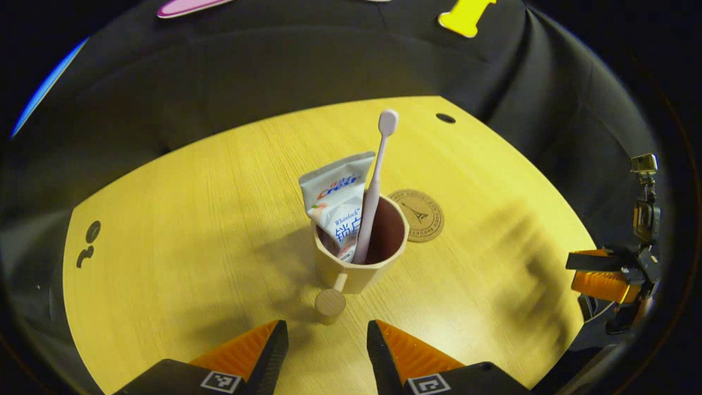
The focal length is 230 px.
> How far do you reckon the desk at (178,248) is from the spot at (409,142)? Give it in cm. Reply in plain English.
The distance of the desk at (178,248) from the spot at (409,142) is about 45.2 centimeters.
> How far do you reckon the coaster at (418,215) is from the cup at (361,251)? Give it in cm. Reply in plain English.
The distance of the coaster at (418,215) from the cup at (361,251) is about 15.7 centimeters.
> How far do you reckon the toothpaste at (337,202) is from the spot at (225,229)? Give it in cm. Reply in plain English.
The distance of the toothpaste at (337,202) from the spot at (225,229) is about 20.3 centimeters.
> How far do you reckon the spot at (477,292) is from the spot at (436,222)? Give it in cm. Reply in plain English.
The distance of the spot at (477,292) from the spot at (436,222) is about 12.8 centimeters.
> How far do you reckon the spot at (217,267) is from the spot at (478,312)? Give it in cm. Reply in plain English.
The distance of the spot at (217,267) from the spot at (478,312) is about 34.3 centimeters.
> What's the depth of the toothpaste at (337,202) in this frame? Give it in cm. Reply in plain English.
By my estimate, the toothpaste at (337,202) is 14.6 centimeters from the camera.
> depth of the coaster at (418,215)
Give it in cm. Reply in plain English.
The depth of the coaster at (418,215) is 31.3 centimeters.
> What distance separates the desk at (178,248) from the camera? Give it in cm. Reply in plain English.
The z-distance from the camera to the desk at (178,248) is 23.5 centimeters.
